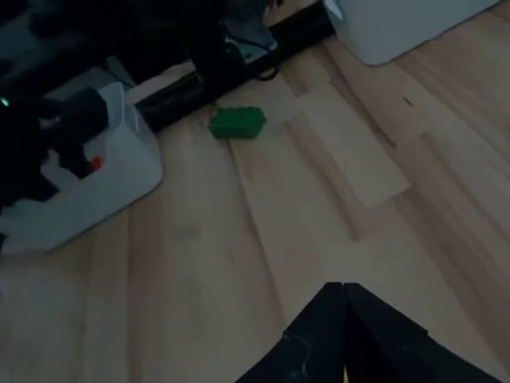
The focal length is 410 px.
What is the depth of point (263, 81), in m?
0.538
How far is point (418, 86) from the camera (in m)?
0.410
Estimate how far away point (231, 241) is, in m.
0.376
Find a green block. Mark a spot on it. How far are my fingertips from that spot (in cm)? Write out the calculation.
Where the fingertips would meet: pixel (346, 298), depth ≈ 10.9 cm
Green block: pixel (236, 124), depth ≈ 46.5 cm
Ahead = object depth − fingertip depth = 46.5 − 10.9 = 35.6 cm
Right of the fingertips ≈ -9.1 cm
Down from the fingertips ≈ -13.7 cm
Straight-line distance = √(ahead² + right² + down²) = √(35.6² + (-9.1)² + (-13.7)²) = 39.2 cm
